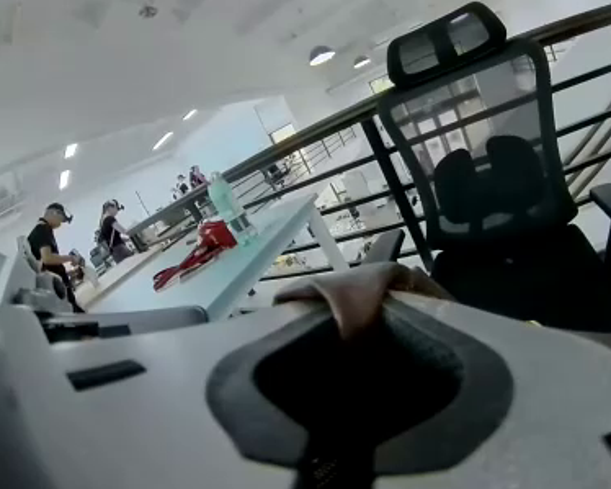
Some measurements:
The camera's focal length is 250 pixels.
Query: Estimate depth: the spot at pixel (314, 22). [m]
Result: ~3.47 m.
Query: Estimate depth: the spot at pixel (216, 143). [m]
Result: ~5.61 m.
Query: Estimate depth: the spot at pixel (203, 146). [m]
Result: ~5.55 m.
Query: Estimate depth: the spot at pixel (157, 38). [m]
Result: ~2.57 m.
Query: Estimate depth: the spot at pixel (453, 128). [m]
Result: ~0.55 m.
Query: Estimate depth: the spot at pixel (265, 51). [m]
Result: ~3.97 m.
